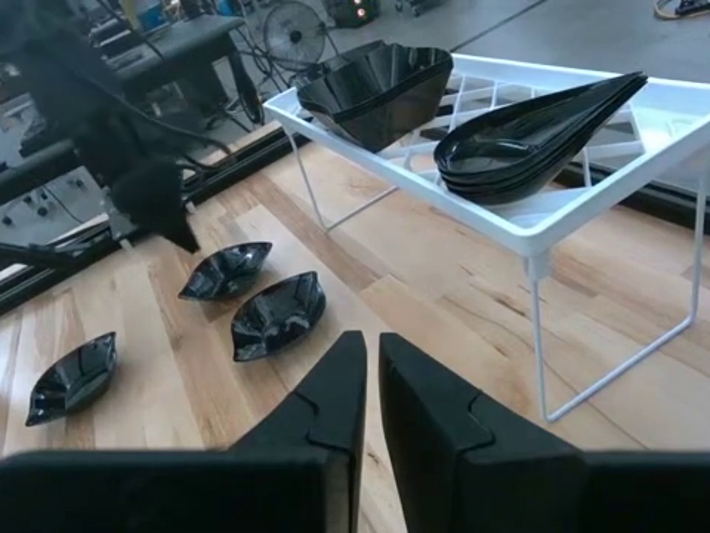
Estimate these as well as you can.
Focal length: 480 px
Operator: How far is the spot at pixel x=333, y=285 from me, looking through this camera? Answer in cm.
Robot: around 45 cm
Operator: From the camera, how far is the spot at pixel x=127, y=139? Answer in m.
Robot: around 0.38 m
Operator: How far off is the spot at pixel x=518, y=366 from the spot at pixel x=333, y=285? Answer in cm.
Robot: around 19 cm
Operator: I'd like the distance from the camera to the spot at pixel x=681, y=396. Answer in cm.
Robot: around 29 cm
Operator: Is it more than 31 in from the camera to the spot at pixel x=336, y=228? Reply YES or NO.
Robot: NO
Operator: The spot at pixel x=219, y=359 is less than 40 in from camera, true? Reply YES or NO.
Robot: YES
